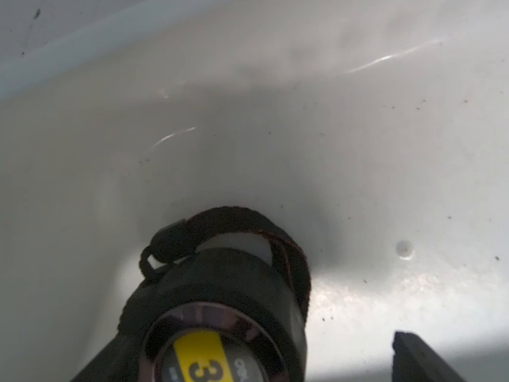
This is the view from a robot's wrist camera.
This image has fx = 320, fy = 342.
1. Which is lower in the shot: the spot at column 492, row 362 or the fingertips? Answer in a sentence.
The spot at column 492, row 362 is lower in the shot.
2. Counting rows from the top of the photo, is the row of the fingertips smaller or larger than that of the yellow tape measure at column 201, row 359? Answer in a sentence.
The row number is smaller for the fingertips.
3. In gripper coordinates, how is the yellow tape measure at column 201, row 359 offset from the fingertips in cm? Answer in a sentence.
To land the fingertips on the yellow tape measure at column 201, row 359, translate the gripper 1.8 cm left, 0.5 cm down and 0.2 cm back.
